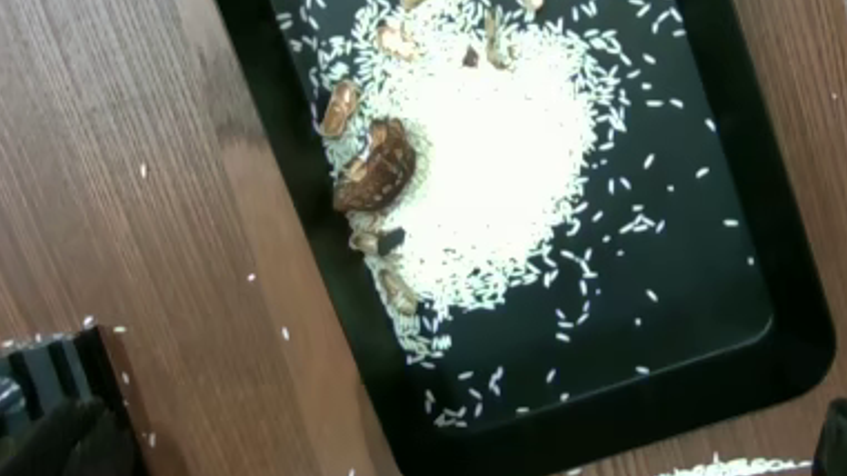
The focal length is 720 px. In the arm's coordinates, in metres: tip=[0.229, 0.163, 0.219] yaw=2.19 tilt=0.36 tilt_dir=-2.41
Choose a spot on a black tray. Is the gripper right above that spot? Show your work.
Black tray: at (730, 343)
Going straight down, the gripper lands at: (490, 204)
Gap right in the image: about 0.109 m
Gap up in the image: about -0.061 m
Image right, in the arm's axes = (cos(yaw), sin(yaw)) = (cos(2.19), sin(2.19)) = (-0.580, 0.814)
Image up, in the arm's axes = (-sin(yaw), cos(yaw)) = (-0.814, -0.580)
Move = gap right * image right + gap up * image up = 0.109 * (-0.580, 0.814) + (-0.061) * (-0.814, -0.580) = (-0.014, 0.124) m
Target = tip + move = (0.229, 0.163) + (-0.014, 0.124) = (0.215, 0.287) m
Distance to move = sqrt((-0.014)^2 + 0.124^2) = 0.125 m
Lined up (within 0.02 m)? 0.125 >= 0.02, so no
